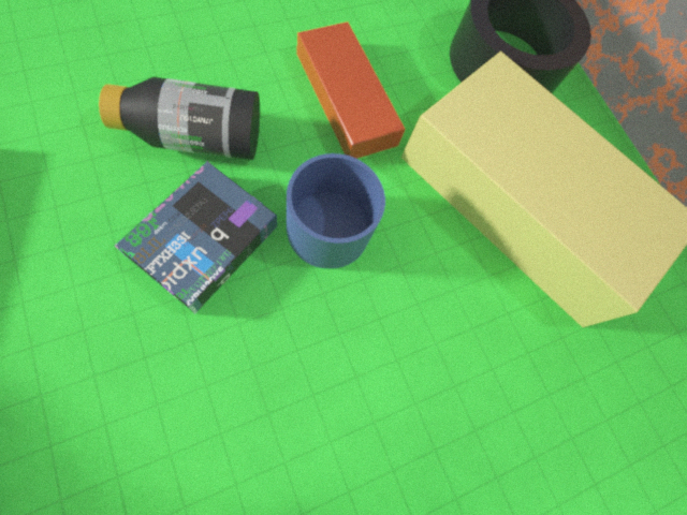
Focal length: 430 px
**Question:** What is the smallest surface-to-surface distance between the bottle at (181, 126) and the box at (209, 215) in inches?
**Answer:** 0.3

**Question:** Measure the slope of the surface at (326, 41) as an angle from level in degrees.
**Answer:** 0

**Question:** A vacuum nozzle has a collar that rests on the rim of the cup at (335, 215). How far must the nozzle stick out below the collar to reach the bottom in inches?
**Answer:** 1.9

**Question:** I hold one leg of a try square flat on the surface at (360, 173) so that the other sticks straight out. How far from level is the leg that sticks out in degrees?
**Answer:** 1

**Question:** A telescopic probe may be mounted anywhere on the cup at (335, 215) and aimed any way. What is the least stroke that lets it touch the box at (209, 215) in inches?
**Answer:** 0.3

